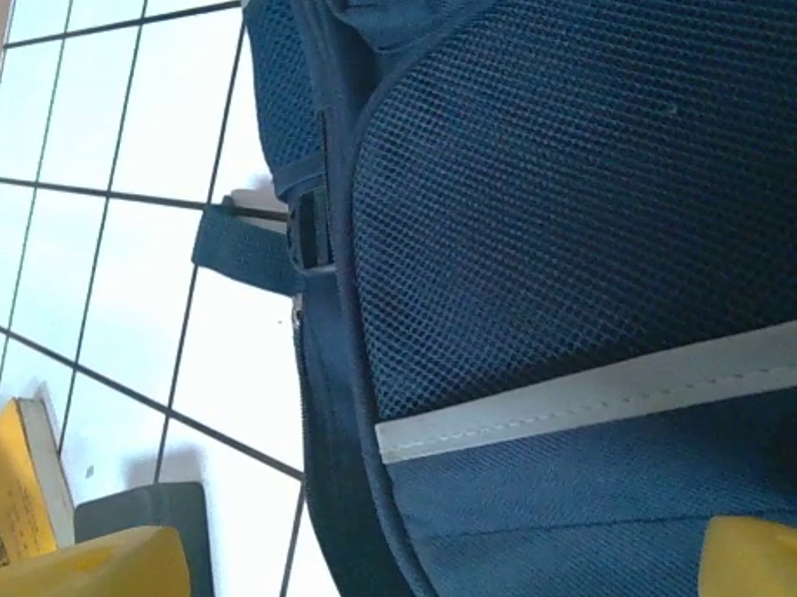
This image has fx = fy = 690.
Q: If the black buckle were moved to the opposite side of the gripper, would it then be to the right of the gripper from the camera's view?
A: Yes.
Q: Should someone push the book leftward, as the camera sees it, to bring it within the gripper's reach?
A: No.
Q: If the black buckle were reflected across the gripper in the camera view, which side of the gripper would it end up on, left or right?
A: Right.
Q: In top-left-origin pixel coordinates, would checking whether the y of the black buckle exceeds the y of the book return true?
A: No.
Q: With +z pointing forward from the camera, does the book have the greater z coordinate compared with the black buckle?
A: Yes.
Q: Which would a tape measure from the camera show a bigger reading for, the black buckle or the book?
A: The book.
